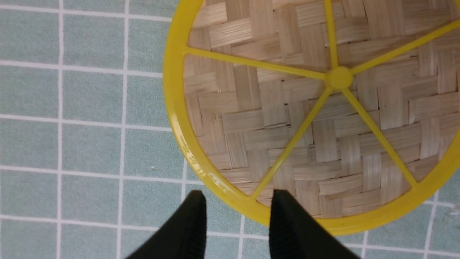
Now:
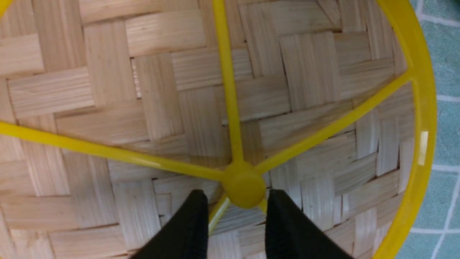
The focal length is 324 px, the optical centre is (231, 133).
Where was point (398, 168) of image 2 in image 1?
[456, 91]
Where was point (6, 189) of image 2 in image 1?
[204, 85]
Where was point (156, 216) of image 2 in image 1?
[283, 104]
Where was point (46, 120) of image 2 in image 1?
[226, 48]
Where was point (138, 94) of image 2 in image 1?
[276, 30]
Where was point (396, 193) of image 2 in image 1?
[457, 111]
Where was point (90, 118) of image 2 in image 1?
[249, 45]
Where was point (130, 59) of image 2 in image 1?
[273, 11]
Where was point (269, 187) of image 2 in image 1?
[355, 89]
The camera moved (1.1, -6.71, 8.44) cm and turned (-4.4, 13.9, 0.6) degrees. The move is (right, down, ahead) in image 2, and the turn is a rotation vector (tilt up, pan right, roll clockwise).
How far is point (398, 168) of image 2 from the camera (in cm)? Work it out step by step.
Match in image 1: (456, 91)
Lens distortion: small
Corrected for the turn = (456, 91) rotated by (4.4, -13.9, -0.6) degrees = (356, 70)
Disparity in y = 70 - 168 = -98 px
Pixels from centre = 70 - 133 = -63 px
Depth = (focal length · move down - pixels from centre · move ahead) / disparity = (324 · (-6.71) - (-63) · 8.44) / (-98) = (-2174.04 - (-531.72)) / (-98) = -1642.32 / (-98) = 16.8 cm
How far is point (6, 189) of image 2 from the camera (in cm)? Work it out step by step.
Match in image 1: (204, 85)
Lens distortion: small
Corrected for the turn = (204, 85) rotated by (4.4, -13.9, -0.6) degrees = (120, 57)
Disparity in y = 57 - 189 = -132 px
Pixels from centre = 57 - 133 = -76 px
Depth = (focal length · move down - pixels from centre · move ahead) / disparity = (324 · (-6.71) - (-76) · 8.44) / (-132) = (-2174.04 - (-641.44)) / (-132) = -1532.6 / (-132) = 11.6 cm
